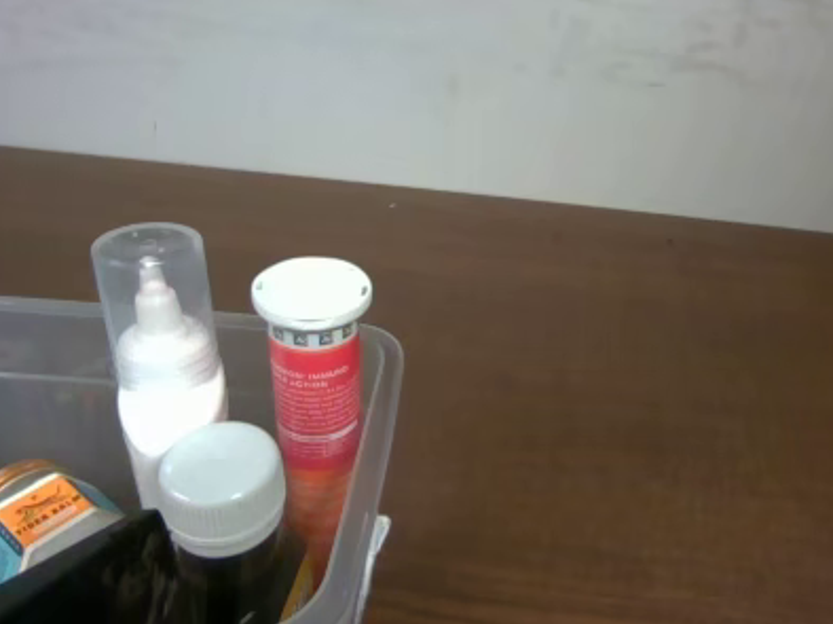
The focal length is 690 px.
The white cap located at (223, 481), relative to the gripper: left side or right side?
Left.

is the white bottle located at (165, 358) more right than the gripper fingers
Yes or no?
No.

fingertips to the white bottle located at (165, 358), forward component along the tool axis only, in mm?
105 mm.

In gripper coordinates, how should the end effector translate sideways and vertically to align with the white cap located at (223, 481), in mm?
Left: 71 mm and down: 42 mm.

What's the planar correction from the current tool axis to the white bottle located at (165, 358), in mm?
Left: 102 mm and down: 30 mm.

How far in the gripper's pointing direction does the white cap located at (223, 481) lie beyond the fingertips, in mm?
63 mm.

